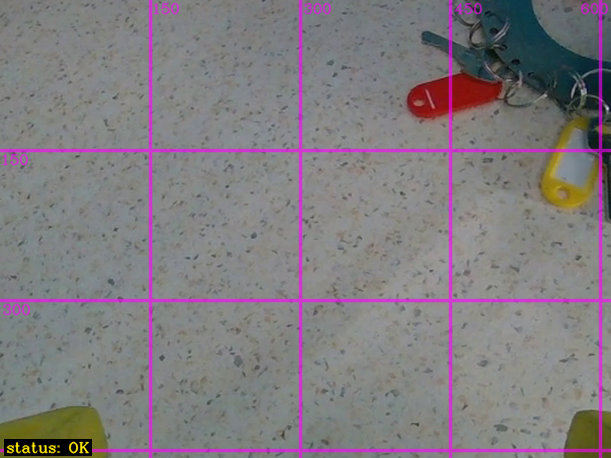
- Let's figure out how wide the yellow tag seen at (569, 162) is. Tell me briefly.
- I'd put it at 2.3 cm.
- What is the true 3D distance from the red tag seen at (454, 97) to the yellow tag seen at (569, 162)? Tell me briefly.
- Roughly 6.5 cm.
